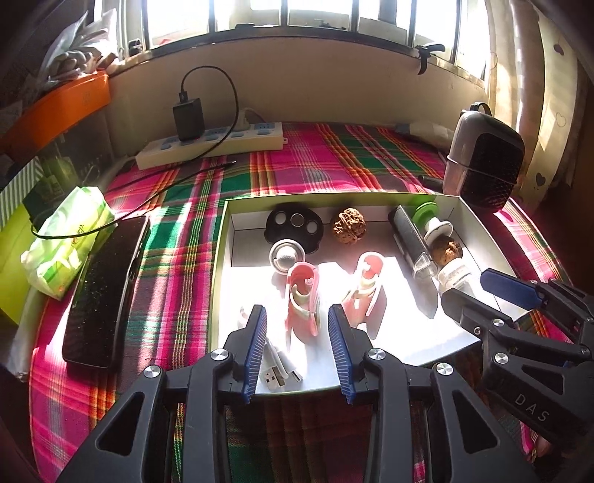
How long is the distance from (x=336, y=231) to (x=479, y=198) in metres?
0.219

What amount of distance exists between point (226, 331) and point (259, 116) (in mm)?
406

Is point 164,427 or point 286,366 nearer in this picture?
point 164,427

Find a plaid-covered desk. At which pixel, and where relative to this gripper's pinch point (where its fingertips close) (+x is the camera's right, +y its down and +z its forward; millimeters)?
[316, 156], offset (29, -177, 186)

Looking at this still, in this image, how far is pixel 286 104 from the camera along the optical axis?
1.299ft

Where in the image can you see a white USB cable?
[278, 366]

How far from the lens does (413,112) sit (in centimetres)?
41.8

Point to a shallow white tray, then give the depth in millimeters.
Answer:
(223, 260), 153 millimeters

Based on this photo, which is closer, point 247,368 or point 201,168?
point 247,368

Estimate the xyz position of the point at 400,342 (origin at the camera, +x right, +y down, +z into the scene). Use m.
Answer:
(0.072, 0.062, 0.138)

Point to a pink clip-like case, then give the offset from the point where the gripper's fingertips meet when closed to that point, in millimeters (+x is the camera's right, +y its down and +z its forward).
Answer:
(303, 297), offset (4, -6, 15)

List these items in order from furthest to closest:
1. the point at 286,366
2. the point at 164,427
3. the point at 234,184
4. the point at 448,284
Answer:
the point at 234,184, the point at 448,284, the point at 286,366, the point at 164,427

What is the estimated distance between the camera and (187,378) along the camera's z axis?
6.8 centimetres

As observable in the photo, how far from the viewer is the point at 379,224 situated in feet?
0.698

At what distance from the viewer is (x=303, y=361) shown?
0.131 metres

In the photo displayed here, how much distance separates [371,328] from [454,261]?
0.293ft

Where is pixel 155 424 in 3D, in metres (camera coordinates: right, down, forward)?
(-0.042, 0.051, 0.044)

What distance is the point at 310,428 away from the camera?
0.341 ft

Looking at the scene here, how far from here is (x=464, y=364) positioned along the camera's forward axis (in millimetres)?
122

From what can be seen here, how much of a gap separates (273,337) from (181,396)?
0.274 ft

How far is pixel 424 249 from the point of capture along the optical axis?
0.528 ft
